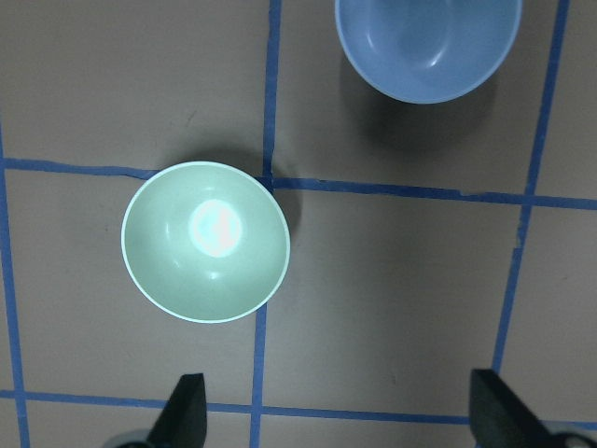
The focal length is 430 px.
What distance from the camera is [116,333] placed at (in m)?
0.427

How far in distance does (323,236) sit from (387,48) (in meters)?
0.172

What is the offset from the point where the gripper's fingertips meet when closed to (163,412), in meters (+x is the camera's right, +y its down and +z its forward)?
(-0.051, -0.006, -0.040)

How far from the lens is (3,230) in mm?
399

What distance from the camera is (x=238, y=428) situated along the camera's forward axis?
457 millimetres

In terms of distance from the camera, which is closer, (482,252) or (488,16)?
(488,16)

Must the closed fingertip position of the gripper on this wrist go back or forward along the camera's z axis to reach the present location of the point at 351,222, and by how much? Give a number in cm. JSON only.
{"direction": "forward", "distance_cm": 24.4}

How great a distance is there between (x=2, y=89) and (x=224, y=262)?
0.242 m

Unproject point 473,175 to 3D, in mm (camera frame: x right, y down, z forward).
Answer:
(157, -46, 395)

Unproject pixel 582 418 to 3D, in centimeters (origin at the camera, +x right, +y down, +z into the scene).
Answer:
(30.2, 20.7, 46.1)

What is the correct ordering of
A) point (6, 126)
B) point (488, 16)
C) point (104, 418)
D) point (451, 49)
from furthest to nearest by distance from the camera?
point (104, 418), point (6, 126), point (451, 49), point (488, 16)

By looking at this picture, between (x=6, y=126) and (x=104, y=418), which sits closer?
(x=6, y=126)

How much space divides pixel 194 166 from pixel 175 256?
0.310 ft

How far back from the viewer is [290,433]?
0.459 meters

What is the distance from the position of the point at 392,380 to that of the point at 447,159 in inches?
9.03

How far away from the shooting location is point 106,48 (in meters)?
0.364

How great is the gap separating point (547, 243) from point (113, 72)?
424 millimetres

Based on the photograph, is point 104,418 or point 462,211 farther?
point 104,418

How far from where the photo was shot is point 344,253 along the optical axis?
1.350 ft

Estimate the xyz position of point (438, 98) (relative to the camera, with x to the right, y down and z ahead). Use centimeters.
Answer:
(10.4, -9.6, 32.7)

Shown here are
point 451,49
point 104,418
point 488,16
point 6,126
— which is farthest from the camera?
point 104,418

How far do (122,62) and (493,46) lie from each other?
0.983 feet

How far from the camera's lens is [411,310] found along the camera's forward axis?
16.81 inches

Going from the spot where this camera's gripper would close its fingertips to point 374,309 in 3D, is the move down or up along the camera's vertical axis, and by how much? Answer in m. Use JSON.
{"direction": "down", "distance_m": 0.025}

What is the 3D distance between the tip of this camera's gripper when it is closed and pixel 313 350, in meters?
0.284

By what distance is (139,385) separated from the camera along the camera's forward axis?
0.442m

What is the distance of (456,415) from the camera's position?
457mm
